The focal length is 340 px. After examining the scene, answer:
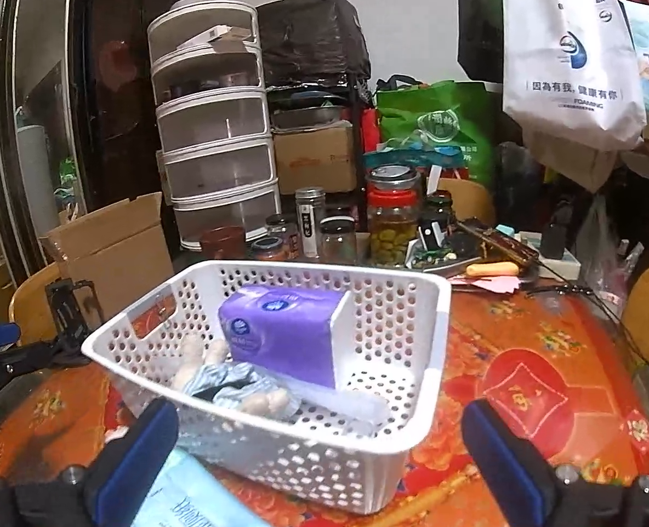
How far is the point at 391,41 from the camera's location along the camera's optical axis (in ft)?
3.704

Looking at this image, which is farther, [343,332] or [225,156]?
[225,156]

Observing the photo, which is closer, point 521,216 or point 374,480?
point 374,480

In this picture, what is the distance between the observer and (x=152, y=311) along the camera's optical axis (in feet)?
1.107

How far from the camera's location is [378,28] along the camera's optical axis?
1120 millimetres

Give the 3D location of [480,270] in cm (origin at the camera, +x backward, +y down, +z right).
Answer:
(-51.1, 0.7, 25.5)

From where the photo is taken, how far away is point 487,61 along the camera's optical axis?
2.406 ft

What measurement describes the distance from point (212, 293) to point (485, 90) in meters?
1.028

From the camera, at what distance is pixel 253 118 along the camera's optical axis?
62.2 cm

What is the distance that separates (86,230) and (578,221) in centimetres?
107.2

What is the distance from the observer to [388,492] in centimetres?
19.7

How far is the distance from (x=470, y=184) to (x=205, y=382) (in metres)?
0.925

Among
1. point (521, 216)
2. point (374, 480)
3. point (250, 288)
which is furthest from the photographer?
point (521, 216)

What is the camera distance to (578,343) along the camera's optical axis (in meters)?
0.367

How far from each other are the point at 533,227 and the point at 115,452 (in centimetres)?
115.2

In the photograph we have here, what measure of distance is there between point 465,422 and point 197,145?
0.628 m

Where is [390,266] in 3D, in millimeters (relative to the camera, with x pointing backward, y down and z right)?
(-596, 4, 118)

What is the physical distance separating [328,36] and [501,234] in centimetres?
79.2

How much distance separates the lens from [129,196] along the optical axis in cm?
107.7

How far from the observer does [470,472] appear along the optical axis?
23.3cm

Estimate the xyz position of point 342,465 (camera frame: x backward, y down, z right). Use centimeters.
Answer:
(-16.7, 11.5, 1.1)

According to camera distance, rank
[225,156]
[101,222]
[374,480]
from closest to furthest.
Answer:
[374,480], [101,222], [225,156]

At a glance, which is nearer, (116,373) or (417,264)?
(116,373)
